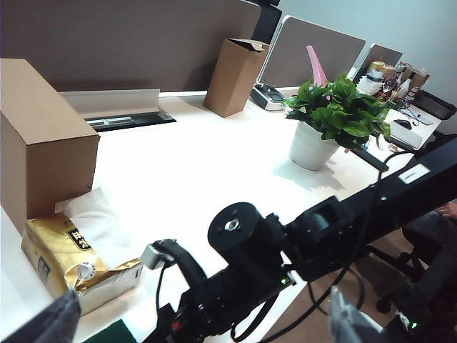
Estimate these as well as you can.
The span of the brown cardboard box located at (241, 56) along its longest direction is 10.2 inches.
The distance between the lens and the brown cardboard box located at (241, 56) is 40.3 inches.
